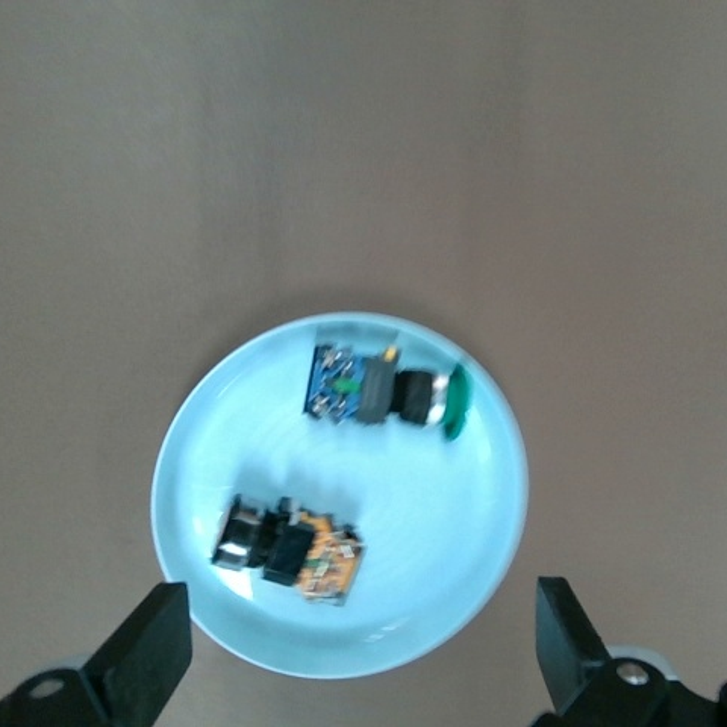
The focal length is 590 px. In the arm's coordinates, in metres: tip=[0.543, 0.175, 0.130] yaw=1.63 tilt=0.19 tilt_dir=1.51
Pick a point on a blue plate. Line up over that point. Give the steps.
Blue plate: at (217, 606)
Where the gripper would land: (332, 462)
Error right in the image ≈ -0.060 m
Error up in the image ≈ -0.068 m
Image right, in the arm's axes = (cos(yaw), sin(yaw)) = (cos(1.63), sin(1.63)) = (-0.059, 0.998)
Image up, in the arm's axes = (-sin(yaw), cos(yaw)) = (-0.998, -0.059)
Move = error right × image right + error up × image up = -0.060 × (-0.059, 0.998) + (-0.068) × (-0.998, -0.059) = (0.071, -0.056) m
Target = tip + move = (0.543, 0.175) + (0.071, -0.056) = (0.614, 0.119) m
Length of the move = √(0.071² + (-0.056)²) = 0.090 m
Lined up already (within 0.02 m)? 0.090 ≥ 0.02, so no
